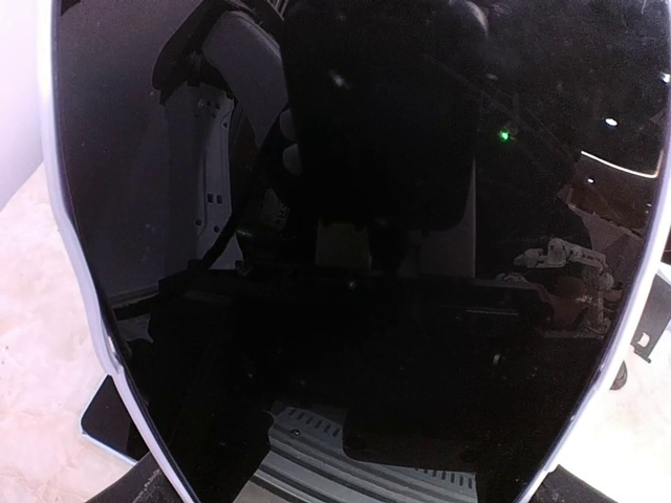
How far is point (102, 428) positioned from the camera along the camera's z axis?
209 mm

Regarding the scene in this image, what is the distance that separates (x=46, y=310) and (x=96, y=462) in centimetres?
15.7

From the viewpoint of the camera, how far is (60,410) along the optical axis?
0.214m

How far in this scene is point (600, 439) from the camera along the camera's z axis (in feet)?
1.008

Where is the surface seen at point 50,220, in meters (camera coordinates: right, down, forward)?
(-0.341, -0.037, 0.349)

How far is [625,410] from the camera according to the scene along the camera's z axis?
0.344m

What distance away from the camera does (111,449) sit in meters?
0.201

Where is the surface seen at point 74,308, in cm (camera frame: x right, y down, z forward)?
(-24.5, 5.3, 28.4)

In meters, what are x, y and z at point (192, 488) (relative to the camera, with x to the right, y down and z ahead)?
(-0.029, 0.048, 0.060)

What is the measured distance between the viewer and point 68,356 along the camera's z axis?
0.249m

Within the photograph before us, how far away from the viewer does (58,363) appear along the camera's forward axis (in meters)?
0.241

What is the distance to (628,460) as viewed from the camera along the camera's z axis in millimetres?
287

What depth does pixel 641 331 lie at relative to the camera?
346mm
